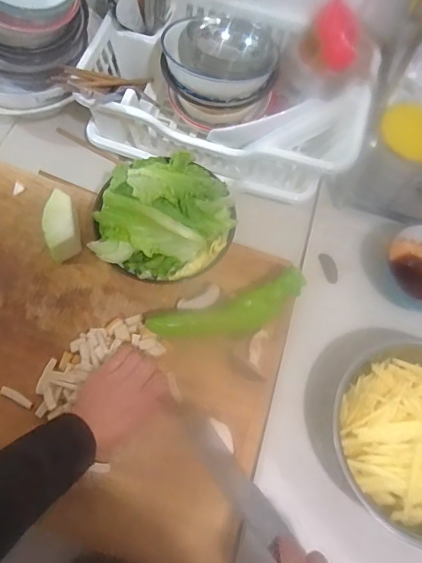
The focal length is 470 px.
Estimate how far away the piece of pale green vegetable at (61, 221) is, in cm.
68.8
